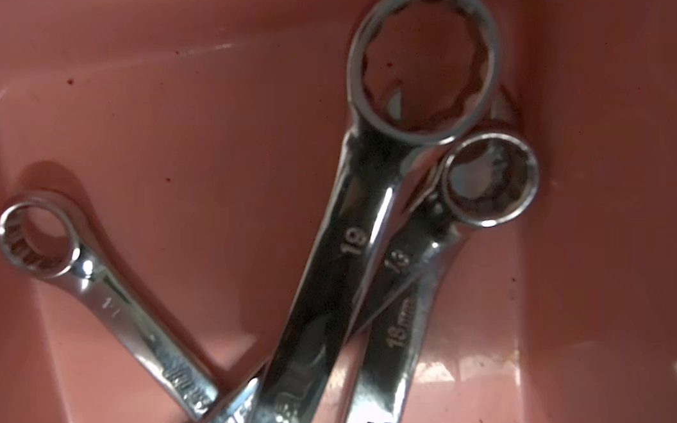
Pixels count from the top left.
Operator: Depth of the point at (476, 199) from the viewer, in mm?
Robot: 102 millimeters from the camera.
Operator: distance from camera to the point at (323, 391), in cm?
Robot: Looks like 10.8 centimeters.
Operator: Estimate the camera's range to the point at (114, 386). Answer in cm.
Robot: I'd estimate 12.2 centimeters.
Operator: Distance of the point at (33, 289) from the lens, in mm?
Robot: Looks like 117 millimeters.
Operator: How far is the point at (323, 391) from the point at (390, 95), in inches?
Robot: About 2.7 inches, straight-line.
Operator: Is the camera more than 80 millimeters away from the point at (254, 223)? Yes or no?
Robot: yes
